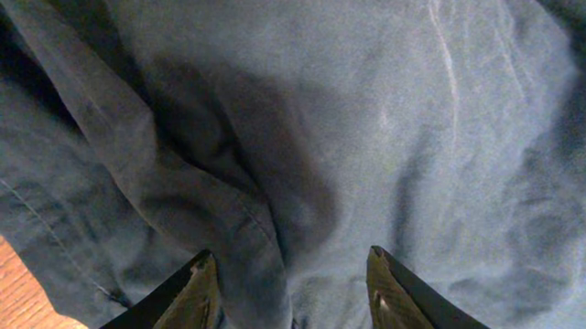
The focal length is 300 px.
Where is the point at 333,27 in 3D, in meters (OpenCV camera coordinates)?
(0.016, -0.050, 0.109)

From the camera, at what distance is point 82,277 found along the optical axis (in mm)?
121

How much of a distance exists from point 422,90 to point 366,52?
2.9 centimetres

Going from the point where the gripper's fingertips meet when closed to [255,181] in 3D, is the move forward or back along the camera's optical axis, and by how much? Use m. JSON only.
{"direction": "forward", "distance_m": 0.026}

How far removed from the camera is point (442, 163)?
0.426ft

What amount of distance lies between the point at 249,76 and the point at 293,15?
0.087 ft

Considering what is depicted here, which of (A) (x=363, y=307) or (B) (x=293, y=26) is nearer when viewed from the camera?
(B) (x=293, y=26)

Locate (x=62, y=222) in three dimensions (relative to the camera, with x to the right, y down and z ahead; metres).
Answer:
(-0.092, 0.024, 0.119)

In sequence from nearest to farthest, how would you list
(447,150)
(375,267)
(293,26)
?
1. (375,267)
2. (293,26)
3. (447,150)

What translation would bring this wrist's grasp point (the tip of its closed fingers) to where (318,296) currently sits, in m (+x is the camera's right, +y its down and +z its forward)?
(0.013, 0.028, 0.044)

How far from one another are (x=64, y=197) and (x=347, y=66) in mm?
123

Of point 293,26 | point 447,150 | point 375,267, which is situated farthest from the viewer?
point 447,150

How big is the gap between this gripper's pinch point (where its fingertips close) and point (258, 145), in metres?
0.05

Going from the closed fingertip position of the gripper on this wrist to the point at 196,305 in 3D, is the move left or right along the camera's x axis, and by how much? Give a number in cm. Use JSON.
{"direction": "left", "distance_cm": 2.5}

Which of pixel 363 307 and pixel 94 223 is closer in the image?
pixel 94 223

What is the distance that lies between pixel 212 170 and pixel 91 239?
59 mm

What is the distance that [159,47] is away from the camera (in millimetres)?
107

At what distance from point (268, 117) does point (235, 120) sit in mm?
13

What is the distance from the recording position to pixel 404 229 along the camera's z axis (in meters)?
0.14

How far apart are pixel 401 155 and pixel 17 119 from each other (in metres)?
0.15

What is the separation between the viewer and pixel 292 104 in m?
0.11

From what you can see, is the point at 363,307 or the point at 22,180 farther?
the point at 363,307

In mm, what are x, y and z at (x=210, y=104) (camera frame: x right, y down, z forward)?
(-30, -22, 113)

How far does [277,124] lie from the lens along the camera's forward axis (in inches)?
4.50

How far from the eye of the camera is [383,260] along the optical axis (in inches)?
3.31

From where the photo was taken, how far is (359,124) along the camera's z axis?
0.12 meters

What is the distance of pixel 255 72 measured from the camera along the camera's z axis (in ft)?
0.36
